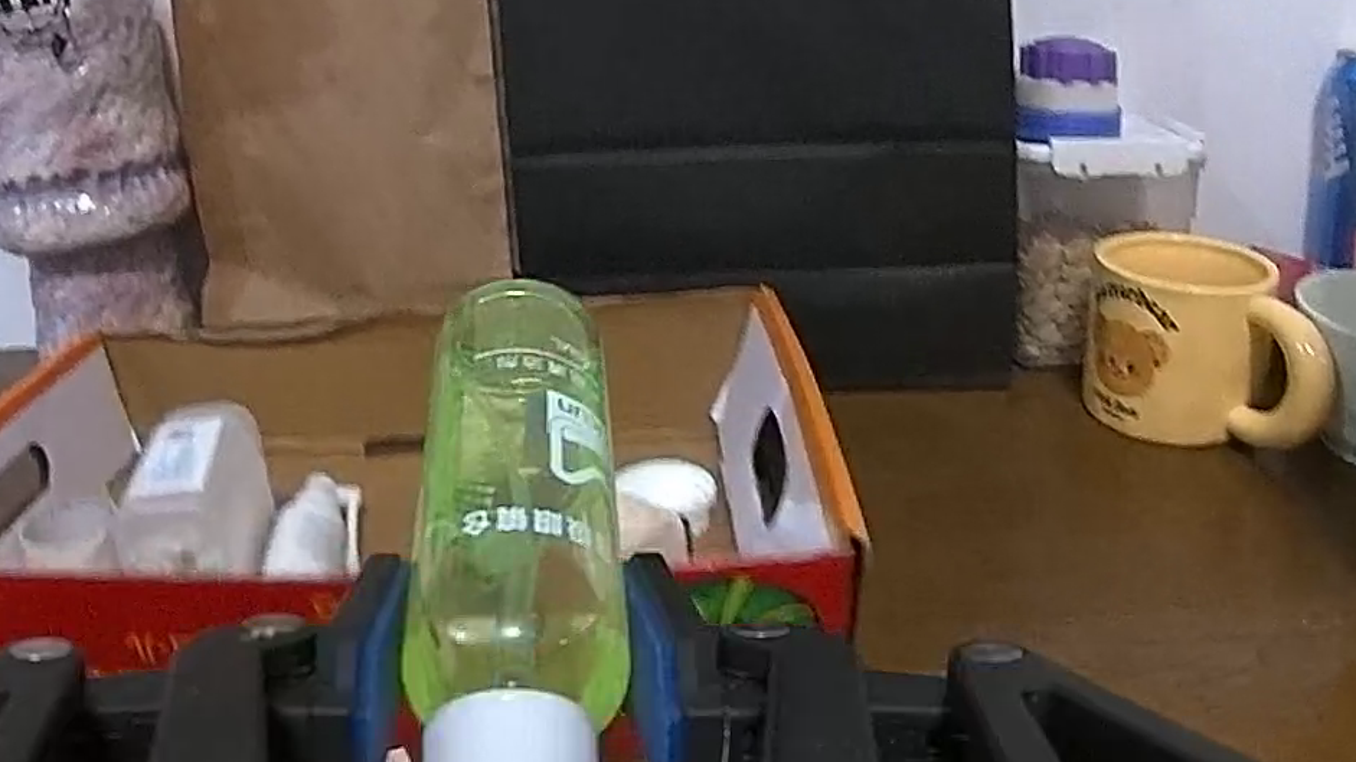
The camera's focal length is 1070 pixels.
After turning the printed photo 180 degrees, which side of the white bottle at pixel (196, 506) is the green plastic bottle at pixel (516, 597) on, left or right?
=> Left.
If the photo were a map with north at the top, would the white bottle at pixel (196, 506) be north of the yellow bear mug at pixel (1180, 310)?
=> No.
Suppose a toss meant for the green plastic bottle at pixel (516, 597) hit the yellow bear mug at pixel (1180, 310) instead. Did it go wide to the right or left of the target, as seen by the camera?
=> Right.
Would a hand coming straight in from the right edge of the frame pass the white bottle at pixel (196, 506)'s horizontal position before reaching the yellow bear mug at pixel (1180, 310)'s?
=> No.
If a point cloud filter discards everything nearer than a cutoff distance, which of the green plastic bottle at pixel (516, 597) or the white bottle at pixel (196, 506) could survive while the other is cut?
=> The white bottle.
